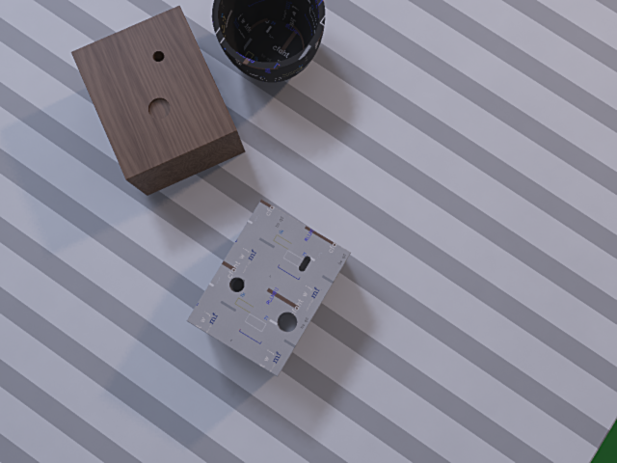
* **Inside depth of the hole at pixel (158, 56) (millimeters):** 14
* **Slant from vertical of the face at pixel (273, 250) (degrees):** 90
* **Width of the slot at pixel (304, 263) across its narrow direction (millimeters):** 5
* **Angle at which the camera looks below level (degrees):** 82
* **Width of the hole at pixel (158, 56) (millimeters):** 9
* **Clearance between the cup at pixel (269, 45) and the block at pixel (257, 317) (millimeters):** 101
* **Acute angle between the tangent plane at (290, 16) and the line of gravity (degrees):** 22
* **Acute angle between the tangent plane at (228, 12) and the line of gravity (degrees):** 8
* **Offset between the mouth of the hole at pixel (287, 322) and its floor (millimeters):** 13
